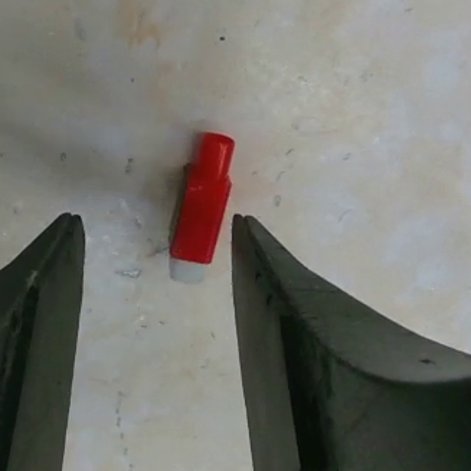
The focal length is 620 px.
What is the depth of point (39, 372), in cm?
9.2
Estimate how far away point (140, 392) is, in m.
0.195
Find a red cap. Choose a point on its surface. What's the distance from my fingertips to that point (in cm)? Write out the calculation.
Where the fingertips would meet: pixel (157, 234), depth ≈ 14.9 cm
Red cap: pixel (208, 182), depth ≈ 16.5 cm
Forward = object depth − fingertip depth = 16.5 − 14.9 = 1.6 cm
Right of the fingertips ≈ 1.3 cm
Down from the fingertips ≈ -1.2 cm
Distance = √(forward² + right² + down²) = √(1.6² + 1.3² + (-1.2)²) = 2.4 cm
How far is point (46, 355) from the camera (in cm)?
9.7
